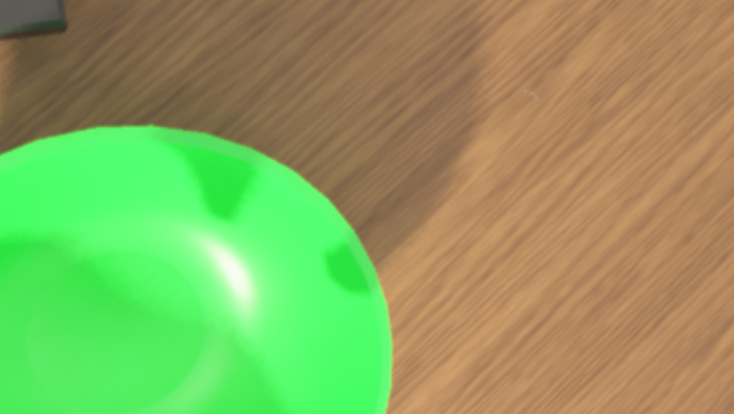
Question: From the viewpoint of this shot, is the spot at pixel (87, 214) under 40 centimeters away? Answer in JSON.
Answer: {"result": true}

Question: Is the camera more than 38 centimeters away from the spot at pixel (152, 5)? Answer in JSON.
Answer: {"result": false}

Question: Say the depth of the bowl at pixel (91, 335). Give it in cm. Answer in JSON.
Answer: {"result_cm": 17.1}

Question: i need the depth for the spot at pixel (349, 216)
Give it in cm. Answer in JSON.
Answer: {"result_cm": 21.0}

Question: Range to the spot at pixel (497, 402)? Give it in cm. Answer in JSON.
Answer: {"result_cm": 26.2}

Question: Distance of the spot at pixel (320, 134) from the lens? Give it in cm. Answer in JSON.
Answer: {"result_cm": 19.9}

